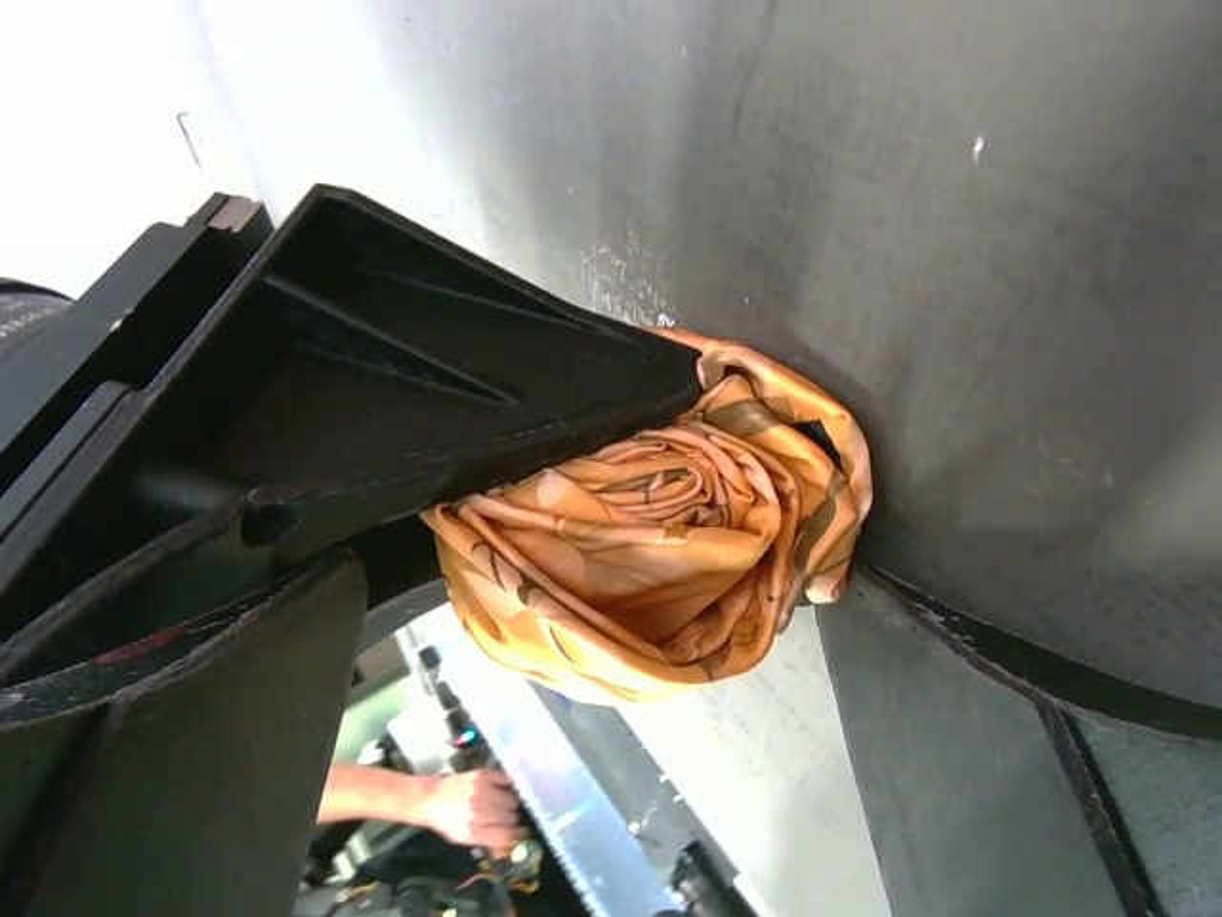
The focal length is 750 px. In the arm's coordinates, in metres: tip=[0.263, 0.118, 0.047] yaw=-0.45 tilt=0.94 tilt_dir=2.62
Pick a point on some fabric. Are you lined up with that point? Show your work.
Fabric: pixel (642, 568)
Spot straight below the gripper: (592, 566)
Error right in the image ≈ 0.016 m
Error up in the image ≈ 0.019 m
Image right, in the arm's axes = (cos(yaw), sin(yaw)) = (cos(-0.45), sin(-0.45)) = (0.900, -0.435)
Image up, in the arm's axes = (-sin(yaw), cos(yaw)) = (0.435, 0.900)
Move = error right · image right + error up · image up = 0.016 · (0.900, -0.435) + 0.019 · (0.435, 0.900) = (0.023, 0.010) m
Goal = tip + move = (0.263, 0.118) + (0.023, 0.010) = (0.286, 0.128) m
Length of the move = √(0.023² + 0.010²) = 0.025 m
Lined up (within 0.02 m)? 0.025 ≥ 0.02, so no
